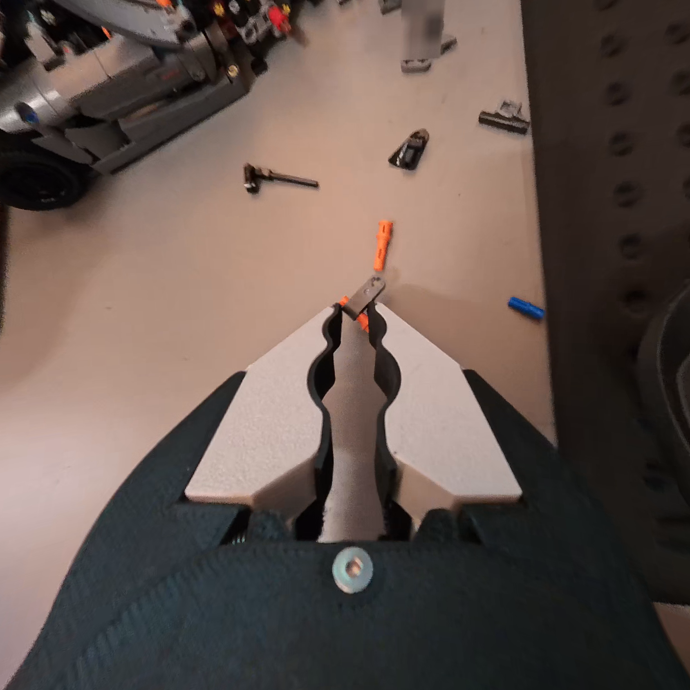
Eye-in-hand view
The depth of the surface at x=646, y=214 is 12.5 cm.
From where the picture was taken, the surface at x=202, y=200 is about 19.2 cm away.
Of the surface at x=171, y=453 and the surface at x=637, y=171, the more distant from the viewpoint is the surface at x=637, y=171.
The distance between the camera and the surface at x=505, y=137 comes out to 15.8 cm.
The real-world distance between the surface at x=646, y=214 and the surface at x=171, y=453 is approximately 18.1 cm.
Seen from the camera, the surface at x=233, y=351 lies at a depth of 18.2 cm.
